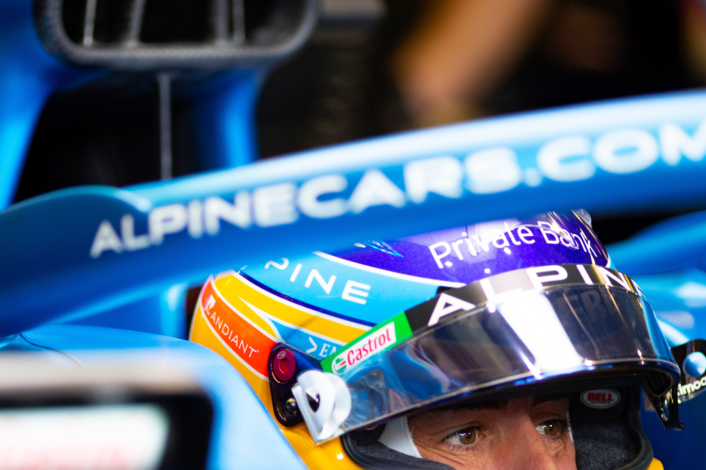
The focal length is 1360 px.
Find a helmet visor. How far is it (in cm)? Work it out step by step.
Position in the image: (498, 341)
Edge pixels: (338, 376), (649, 309)
Size in the image = sqrt((649 - 338)^2 + (376 - 309)^2) = 318 px
Physical size ≈ 19.2 cm
Depth = focal length * physical size / size in the image = 1360 * 19.2 / 318 = 82.1 cm
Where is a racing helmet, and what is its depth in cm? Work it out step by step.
Position in the image: (466, 355)
Edge pixels: (197, 303), (679, 423)
Size in the image = sqrt((679 - 197)^2 + (423 - 303)^2) = 497 px
Physical size ≈ 31.4 cm
Depth = focal length * physical size / size in the image = 1360 * 31.4 / 497 = 85.9 cm
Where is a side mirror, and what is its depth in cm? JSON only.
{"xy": [9, 425], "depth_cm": 62.7}
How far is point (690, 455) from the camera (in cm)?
106.3
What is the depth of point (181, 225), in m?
0.659
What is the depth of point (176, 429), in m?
0.648
